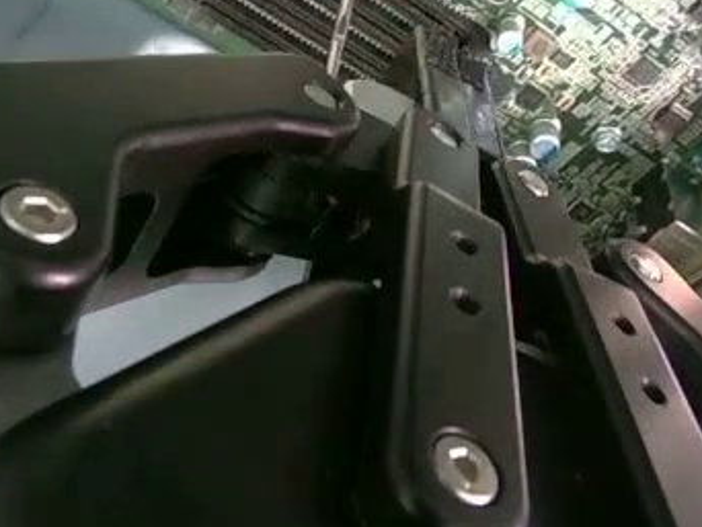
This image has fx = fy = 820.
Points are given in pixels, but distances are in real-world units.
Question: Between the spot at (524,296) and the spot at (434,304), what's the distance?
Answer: Roughly 3.0 centimetres.

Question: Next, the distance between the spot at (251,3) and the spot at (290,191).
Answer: Best guess: 11.0 centimetres.

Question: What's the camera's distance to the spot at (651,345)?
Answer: Looks like 10.1 centimetres.

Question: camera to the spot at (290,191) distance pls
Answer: Estimated at 11.5 centimetres.

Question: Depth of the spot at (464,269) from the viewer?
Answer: Around 9.5 centimetres.

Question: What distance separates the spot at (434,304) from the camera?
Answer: Its depth is about 8.7 centimetres.

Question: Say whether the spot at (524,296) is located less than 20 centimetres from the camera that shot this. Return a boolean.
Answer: true

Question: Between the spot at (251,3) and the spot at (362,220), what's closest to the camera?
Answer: The closer one is the spot at (362,220).

